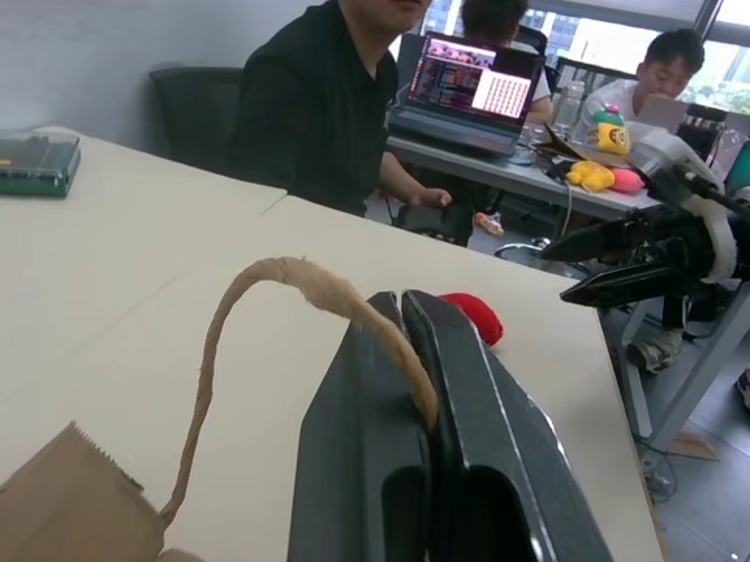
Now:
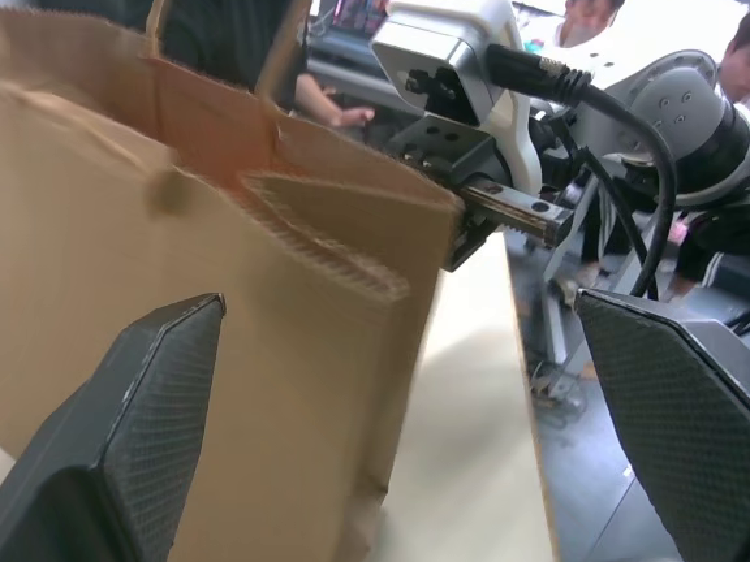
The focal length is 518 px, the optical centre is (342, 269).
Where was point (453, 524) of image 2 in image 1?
out of view
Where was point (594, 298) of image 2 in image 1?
on the gripper
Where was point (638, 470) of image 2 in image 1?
on the gripper
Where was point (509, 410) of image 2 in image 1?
[629, 521]
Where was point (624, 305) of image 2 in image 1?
on the gripper
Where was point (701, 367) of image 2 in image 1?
on the gripper
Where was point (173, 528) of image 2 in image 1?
on the gripper
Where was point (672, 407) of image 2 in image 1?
on the gripper
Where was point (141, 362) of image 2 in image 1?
on the gripper
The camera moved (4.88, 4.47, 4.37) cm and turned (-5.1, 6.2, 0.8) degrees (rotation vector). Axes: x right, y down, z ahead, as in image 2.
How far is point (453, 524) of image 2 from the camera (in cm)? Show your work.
In image 1: out of view, so can't triangulate
Estimated depth ≈ 26.2 cm
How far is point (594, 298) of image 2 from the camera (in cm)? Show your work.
In image 1: it moves with the camera, so can't triangulate
Estimated depth ≈ 9.7 cm
